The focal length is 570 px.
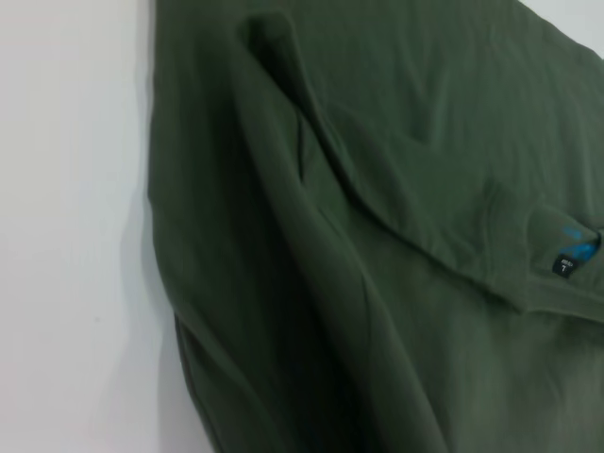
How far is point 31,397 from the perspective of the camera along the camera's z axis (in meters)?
0.174

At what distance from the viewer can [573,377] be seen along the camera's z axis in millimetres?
318

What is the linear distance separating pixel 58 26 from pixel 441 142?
207 millimetres

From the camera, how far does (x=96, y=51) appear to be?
226mm

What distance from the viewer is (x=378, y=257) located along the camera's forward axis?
10.73 inches

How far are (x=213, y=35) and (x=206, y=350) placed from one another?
13.2cm

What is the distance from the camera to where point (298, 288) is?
0.225 metres

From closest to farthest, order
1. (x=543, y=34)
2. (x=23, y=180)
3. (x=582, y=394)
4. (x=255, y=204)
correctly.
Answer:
(x=23, y=180) → (x=255, y=204) → (x=582, y=394) → (x=543, y=34)

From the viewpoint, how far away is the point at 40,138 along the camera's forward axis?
0.201 metres

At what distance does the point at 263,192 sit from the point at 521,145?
0.229 m

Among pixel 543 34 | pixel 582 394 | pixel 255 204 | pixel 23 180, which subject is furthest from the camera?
pixel 543 34

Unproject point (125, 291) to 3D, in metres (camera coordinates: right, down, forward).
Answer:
(-0.059, 0.021, 0.202)

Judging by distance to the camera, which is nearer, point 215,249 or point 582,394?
point 215,249

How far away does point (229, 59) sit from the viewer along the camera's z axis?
0.800 feet

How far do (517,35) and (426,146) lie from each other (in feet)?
0.590

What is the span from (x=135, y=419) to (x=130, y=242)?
0.061m

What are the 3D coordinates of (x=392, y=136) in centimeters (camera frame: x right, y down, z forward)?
(5.0, -4.9, 30.0)

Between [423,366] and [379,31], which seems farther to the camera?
[379,31]

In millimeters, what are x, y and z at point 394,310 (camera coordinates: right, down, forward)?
(45, 37, 266)

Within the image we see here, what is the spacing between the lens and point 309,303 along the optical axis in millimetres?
225

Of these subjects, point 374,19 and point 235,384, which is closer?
point 235,384

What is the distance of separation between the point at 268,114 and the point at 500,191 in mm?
164

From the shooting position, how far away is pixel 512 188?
1.160 ft
